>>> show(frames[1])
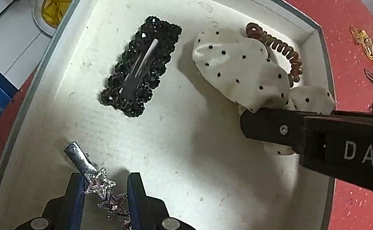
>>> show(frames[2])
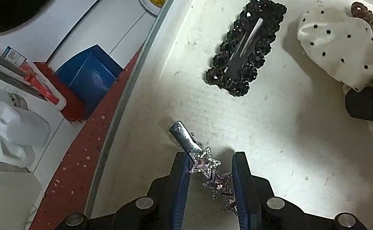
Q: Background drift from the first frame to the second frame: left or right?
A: right
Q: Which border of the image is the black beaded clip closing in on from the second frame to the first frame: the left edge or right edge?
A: left edge
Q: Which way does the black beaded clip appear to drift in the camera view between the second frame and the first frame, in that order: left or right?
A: left
